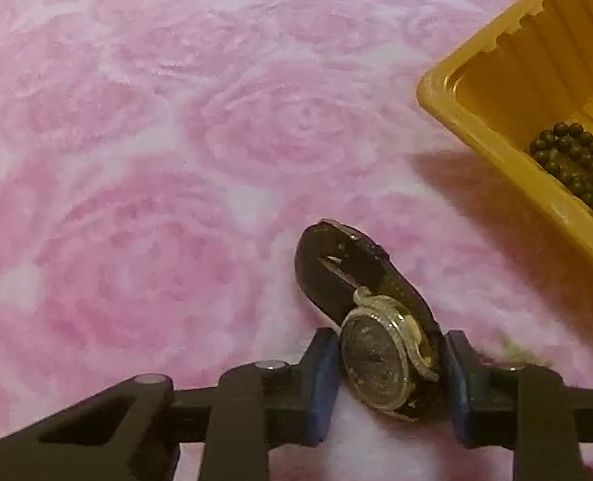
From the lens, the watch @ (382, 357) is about 14.0 centimetres away.
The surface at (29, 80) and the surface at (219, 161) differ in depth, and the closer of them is the surface at (219, 161).
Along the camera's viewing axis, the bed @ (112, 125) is 29.1 centimetres out.
